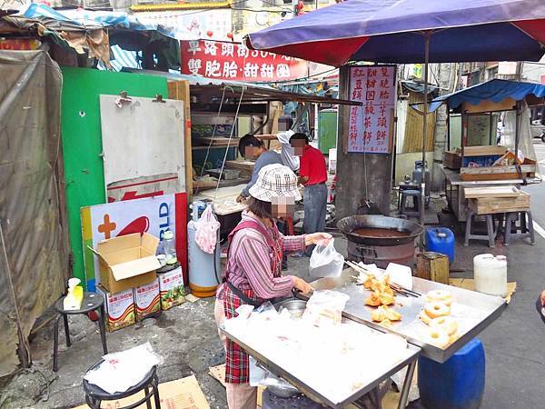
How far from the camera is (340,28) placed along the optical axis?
15.0ft

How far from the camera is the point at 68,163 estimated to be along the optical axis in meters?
4.69

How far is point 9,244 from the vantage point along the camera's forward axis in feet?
12.2

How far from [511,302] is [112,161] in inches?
216

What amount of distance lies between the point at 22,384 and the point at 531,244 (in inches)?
330

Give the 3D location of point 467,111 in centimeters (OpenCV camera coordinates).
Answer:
(418, -200, 912)

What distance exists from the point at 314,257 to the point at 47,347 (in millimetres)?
3113

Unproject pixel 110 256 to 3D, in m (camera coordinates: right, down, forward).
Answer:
(-1.90, 0.61, 4.97)

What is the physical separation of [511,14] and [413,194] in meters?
5.87

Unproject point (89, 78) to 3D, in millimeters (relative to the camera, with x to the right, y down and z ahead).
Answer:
(-2082, -1431, 4836)

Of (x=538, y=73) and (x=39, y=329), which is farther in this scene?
(x=538, y=73)

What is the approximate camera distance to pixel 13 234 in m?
3.78

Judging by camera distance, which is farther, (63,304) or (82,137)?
(82,137)

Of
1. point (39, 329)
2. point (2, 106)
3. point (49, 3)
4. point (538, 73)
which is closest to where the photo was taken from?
point (2, 106)

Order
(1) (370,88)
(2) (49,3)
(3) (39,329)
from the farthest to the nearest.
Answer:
(2) (49,3)
(1) (370,88)
(3) (39,329)

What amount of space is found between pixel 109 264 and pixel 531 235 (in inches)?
300

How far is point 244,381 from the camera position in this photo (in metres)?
2.87

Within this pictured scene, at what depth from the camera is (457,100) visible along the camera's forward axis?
8656mm

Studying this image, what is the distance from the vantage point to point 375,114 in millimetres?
8711

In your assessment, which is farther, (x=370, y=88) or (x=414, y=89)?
(x=414, y=89)

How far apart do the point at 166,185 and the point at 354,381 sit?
4401mm

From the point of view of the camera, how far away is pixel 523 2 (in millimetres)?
3764

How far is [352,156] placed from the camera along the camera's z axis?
9.18 metres
